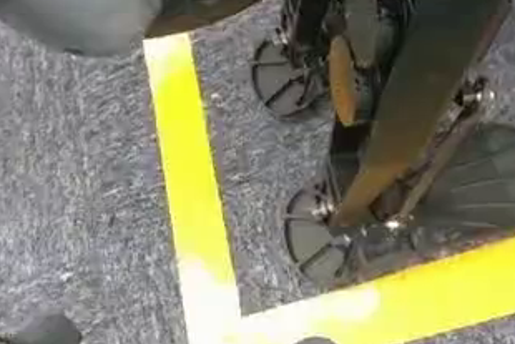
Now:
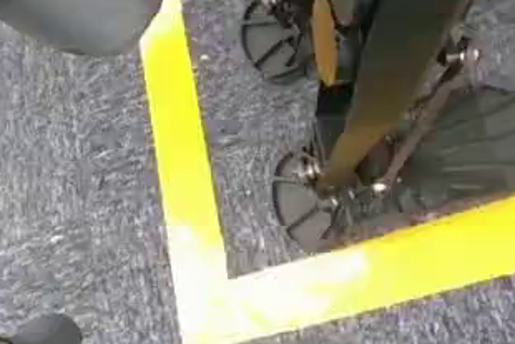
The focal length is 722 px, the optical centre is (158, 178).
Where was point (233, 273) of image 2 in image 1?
[245, 310]
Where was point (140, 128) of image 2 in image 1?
[151, 166]
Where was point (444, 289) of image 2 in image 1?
[458, 327]
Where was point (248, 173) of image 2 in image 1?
[259, 211]
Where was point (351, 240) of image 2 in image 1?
[364, 277]
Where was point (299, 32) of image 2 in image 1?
[310, 71]
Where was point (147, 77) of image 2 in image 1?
[157, 114]
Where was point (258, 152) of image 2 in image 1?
[269, 189]
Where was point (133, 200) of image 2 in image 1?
[145, 237]
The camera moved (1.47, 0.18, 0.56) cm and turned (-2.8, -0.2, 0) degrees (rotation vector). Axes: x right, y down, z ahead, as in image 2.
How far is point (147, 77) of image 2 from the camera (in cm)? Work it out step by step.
In image 1: (157, 114)
Lens distortion: small
Corrected for the turn = (157, 114) rotated by (2.8, 0.2, 0) degrees = (160, 78)
Disparity in x = 160 - 147 = 13 px
Pixels from centre = 160 - 158 = 2 px
Depth = (focal length * move right - pixels from centre * move ahead) / disparity = (722 * 1.47 - 2 * 0.56) / 13 = (1061.34 - 1.12) / 13 = 1060.22 / 13 = 81.6 cm
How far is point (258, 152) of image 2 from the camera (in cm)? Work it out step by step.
In image 1: (269, 189)
Lens distortion: small
Corrected for the turn = (269, 189) rotated by (2.8, 0.2, 0) degrees = (272, 154)
Disparity in x = 272 - 258 = 14 px
Pixels from centre = 272 - 158 = 114 px
Depth = (focal length * move right - pixels from centre * move ahead) / disparity = (722 * 1.47 - 114 * 0.56) / 14 = (1061.34 - 63.84) / 14 = 997.5 / 14 = 71.2 cm
